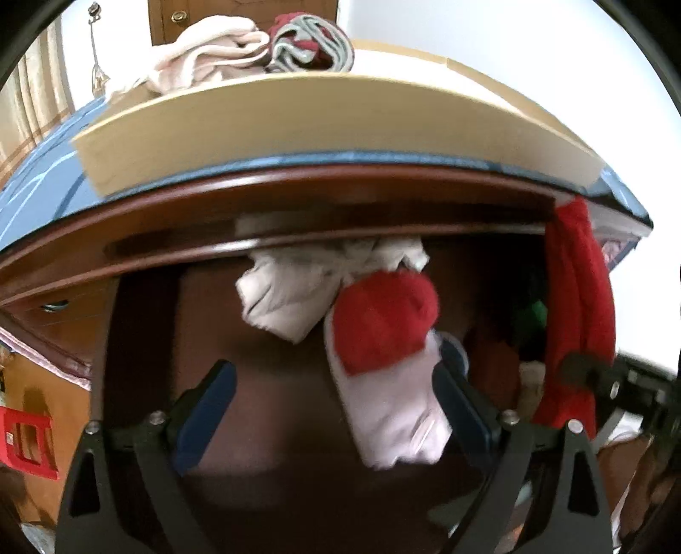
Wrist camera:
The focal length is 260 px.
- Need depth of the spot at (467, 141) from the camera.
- The spot at (467, 141) sits about 0.073 m away.
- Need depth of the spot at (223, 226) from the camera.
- The spot at (223, 226) sits about 0.096 m away.
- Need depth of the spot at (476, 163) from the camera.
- The spot at (476, 163) sits about 0.082 m away.
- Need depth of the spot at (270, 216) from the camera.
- The spot at (270, 216) sits about 0.097 m away.
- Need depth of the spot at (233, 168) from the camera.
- The spot at (233, 168) sits about 0.069 m away.
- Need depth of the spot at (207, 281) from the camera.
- The spot at (207, 281) sits about 0.194 m away.
